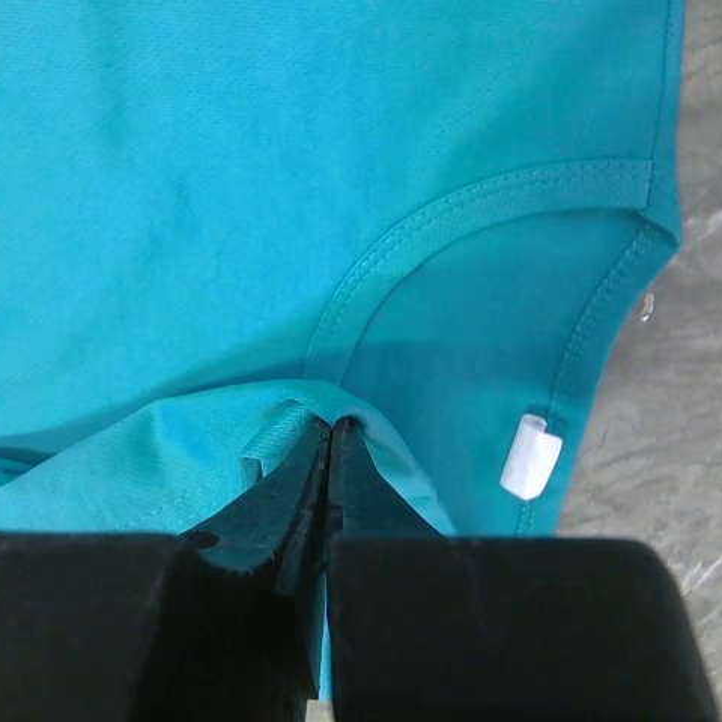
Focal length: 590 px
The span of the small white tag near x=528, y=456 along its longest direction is 1.1in.
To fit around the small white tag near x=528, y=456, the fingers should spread 0.6in.
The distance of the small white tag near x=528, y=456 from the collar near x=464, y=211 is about 3.2in.
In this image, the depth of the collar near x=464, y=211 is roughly 6.9in.
